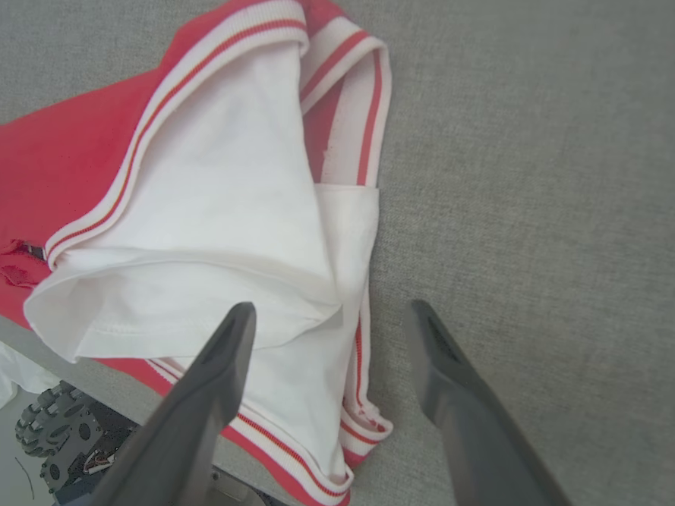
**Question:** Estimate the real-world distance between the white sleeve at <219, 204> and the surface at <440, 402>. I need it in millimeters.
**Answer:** approx. 96 mm

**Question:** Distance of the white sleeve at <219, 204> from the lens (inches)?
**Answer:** approx. 5.1 in

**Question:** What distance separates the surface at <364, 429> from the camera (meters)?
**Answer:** approx. 0.136 m

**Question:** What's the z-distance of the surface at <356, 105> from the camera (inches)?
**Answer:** approx. 5.3 in

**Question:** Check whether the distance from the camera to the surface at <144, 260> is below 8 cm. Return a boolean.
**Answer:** false

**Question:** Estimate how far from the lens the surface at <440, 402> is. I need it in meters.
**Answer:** approx. 0.079 m

